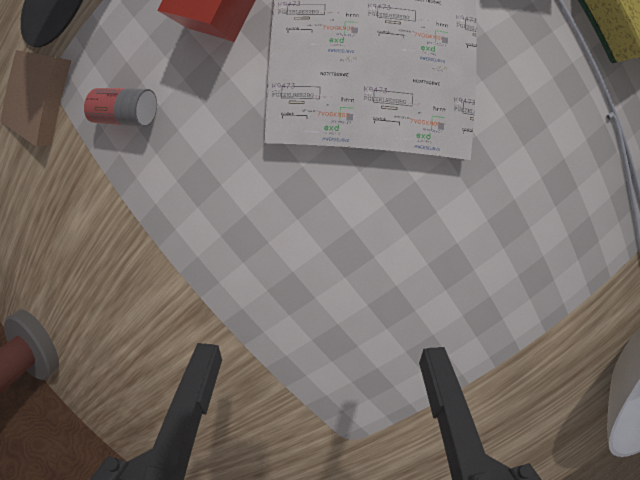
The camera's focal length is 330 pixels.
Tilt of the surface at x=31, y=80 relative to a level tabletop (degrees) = 10
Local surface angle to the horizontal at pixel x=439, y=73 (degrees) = 0
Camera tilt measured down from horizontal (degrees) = 73
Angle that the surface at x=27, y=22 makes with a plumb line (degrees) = 90
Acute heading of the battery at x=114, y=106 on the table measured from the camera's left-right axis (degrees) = 11
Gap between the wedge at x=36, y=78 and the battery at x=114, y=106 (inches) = 2
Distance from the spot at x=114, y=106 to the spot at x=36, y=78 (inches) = 5
